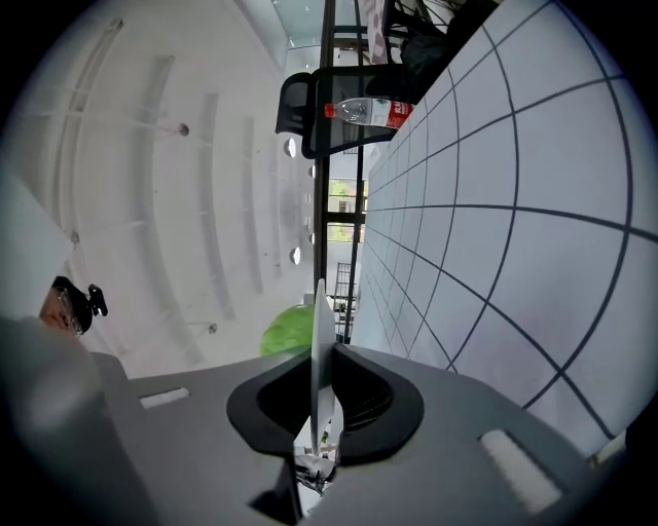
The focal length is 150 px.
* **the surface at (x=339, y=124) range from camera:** 49 cm
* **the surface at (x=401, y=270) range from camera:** 26 cm
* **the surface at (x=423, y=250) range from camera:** 19 cm
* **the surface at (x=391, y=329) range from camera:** 28 cm
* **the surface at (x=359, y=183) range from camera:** 76 cm
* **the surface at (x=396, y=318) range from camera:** 26 cm
